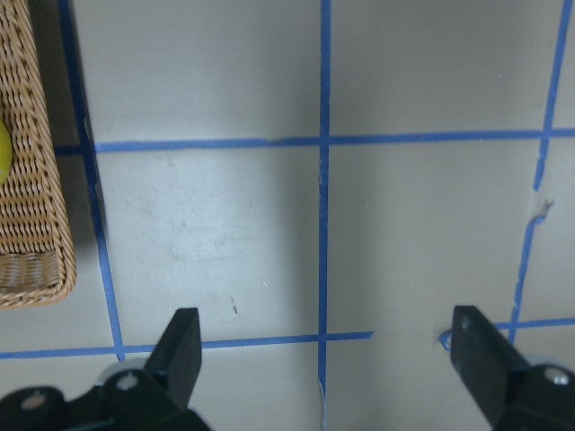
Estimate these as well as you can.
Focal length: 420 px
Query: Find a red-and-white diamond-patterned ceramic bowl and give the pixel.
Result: red-and-white diamond-patterned ceramic bowl not visible
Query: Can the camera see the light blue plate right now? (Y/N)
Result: N
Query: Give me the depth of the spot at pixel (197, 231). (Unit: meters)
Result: approx. 0.452 meters
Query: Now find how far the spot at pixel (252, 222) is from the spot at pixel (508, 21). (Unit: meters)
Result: approx. 0.327 meters
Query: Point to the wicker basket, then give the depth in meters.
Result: (35, 180), 0.397 meters
